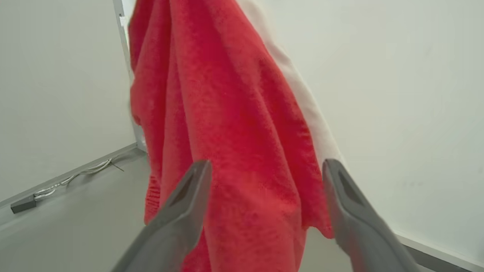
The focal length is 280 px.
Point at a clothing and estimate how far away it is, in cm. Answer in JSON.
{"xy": [216, 112], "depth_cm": 13.9}
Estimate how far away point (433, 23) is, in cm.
45.7
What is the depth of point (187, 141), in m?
0.15
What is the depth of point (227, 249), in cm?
14.4
